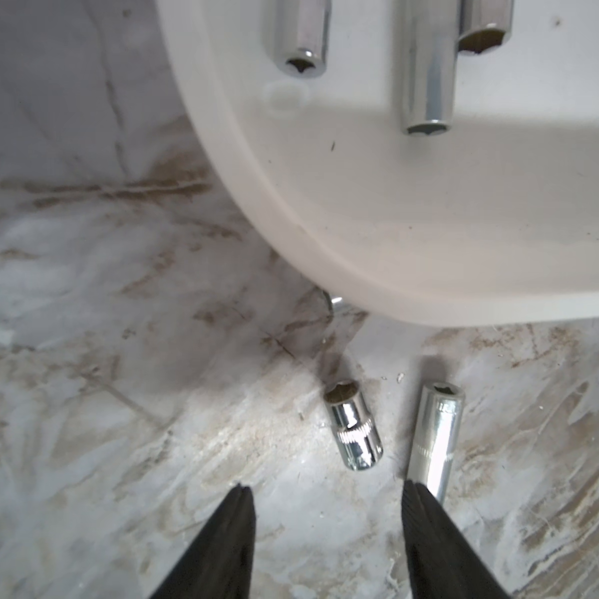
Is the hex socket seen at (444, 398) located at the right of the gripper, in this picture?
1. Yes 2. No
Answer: 1. Yes
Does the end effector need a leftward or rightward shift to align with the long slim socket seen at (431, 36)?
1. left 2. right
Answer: 2. right
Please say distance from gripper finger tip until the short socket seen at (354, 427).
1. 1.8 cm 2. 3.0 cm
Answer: 2. 3.0 cm
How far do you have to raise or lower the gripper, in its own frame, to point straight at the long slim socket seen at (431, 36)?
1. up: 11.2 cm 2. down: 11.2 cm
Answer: 1. up: 11.2 cm
